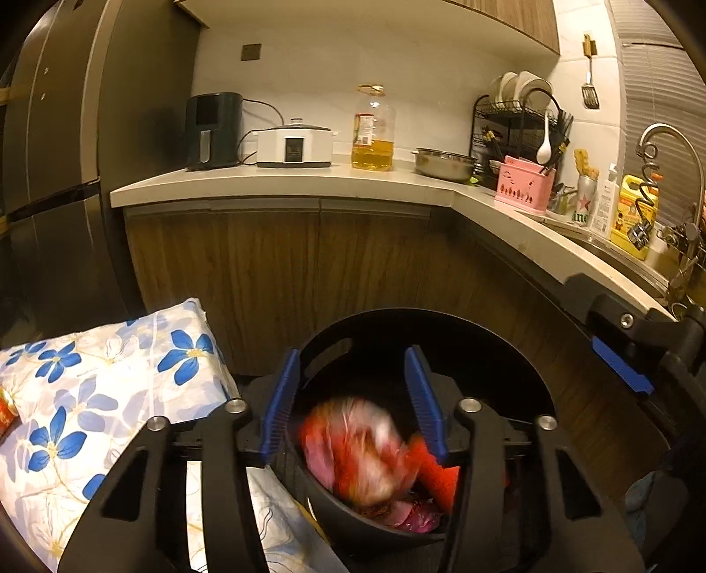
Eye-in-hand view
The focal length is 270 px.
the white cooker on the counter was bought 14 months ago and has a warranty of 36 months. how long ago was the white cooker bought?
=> it was bought 14 months ago.
Please report the distance between the lens and point (x=538, y=121).
=> That's 70.6 centimeters.
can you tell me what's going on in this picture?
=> a gripper with blue-padded fingers is over a big black bin holding some red and pink items, in a kitchen with a curved counter and a table covered in a flowery cloth.
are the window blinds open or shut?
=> the blinds look shut.
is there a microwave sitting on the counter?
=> no, there's no microwave on the counter.
